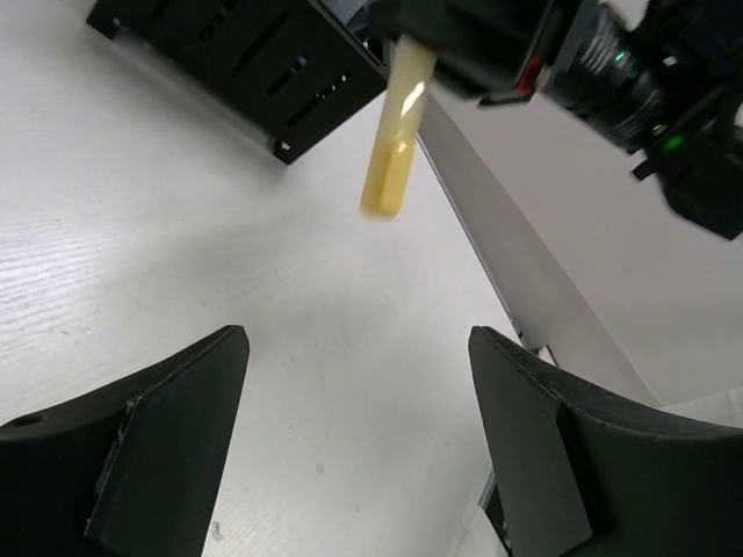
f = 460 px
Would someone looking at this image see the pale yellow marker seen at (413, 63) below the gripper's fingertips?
no
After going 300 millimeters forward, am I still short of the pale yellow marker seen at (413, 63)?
no
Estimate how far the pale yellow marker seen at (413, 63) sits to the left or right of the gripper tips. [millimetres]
right 27 millimeters
